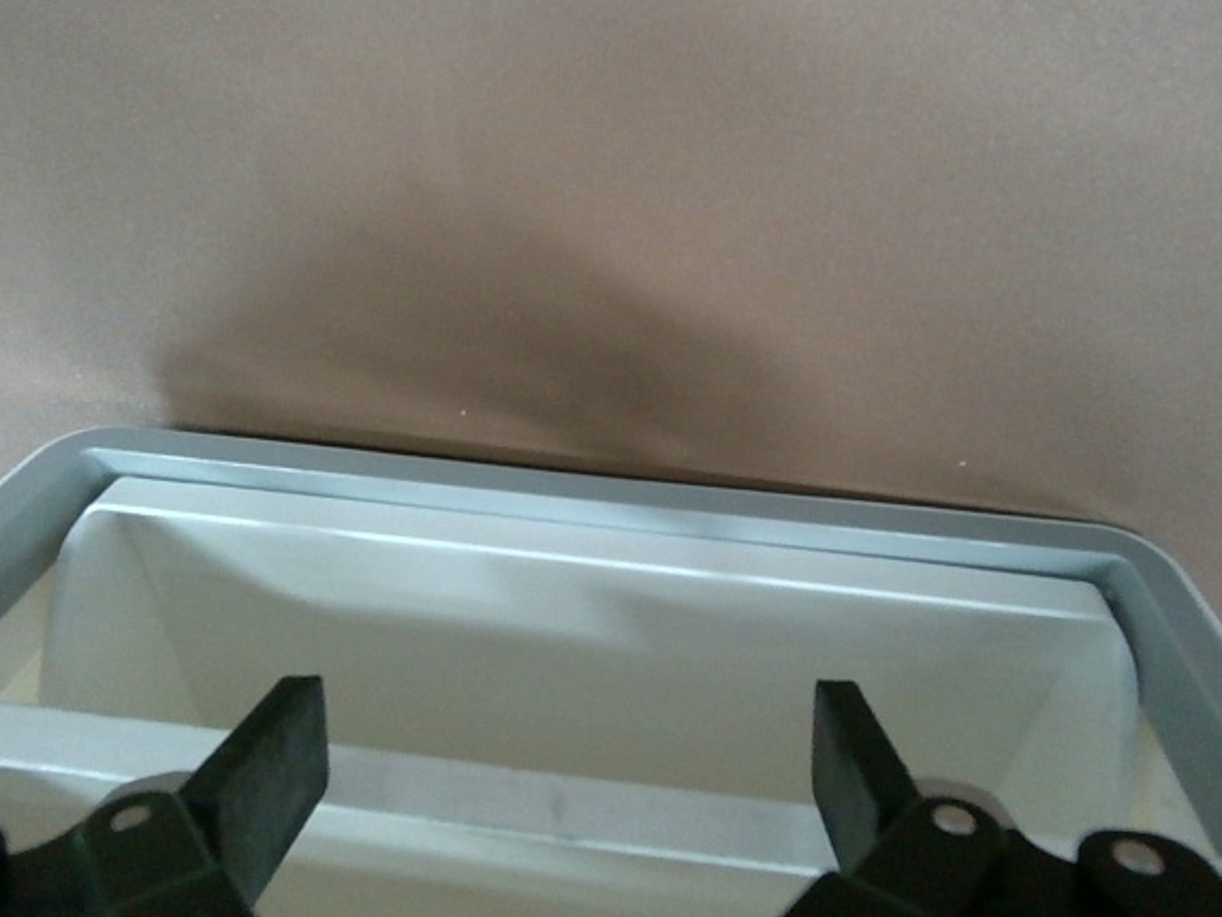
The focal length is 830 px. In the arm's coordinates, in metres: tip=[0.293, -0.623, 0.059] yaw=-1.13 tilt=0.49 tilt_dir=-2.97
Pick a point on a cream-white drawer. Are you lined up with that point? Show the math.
Cream-white drawer: pixel (573, 503)
Spot straight below the gripper: (570, 726)
Gap right in the image ≈ -0.008 m
Gap up in the image ≈ 0.014 m
Image right, in the arm's axes = (cos(yaw), sin(yaw)) = (cos(-1.13), sin(-1.13)) = (0.427, -0.904)
Image up, in the arm's axes = (-sin(yaw), cos(yaw)) = (0.904, 0.427)
Move = gap right × image right + gap up × image up = -0.008 × (0.427, -0.904) + 0.014 × (0.904, 0.427) = (0.009, 0.013) m
Target = tip + move = (0.293, -0.623) + (0.009, 0.013) = (0.302, -0.610) m
Distance to move = √(0.009² + 0.013²) = 0.016 m
Lined up (within 0.02 m)? 0.016 < 0.02, so yes
